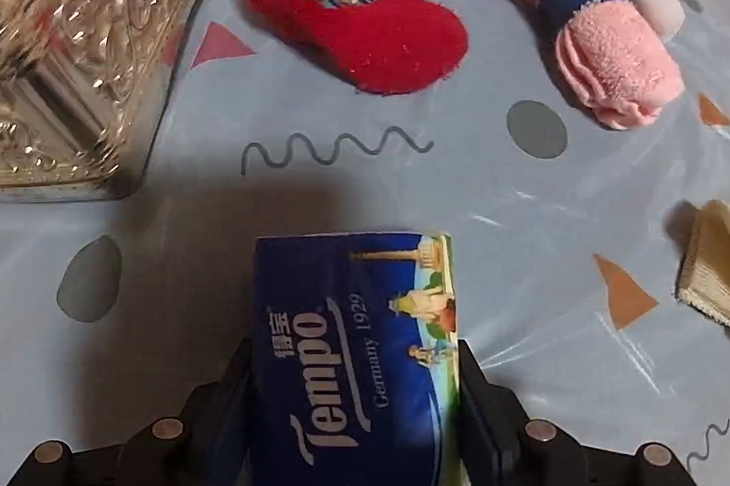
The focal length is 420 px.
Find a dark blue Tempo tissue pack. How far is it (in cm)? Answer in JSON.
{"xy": [354, 399], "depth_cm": 9.2}
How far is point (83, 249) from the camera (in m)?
0.127
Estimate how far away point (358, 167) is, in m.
0.141
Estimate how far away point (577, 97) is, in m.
0.156
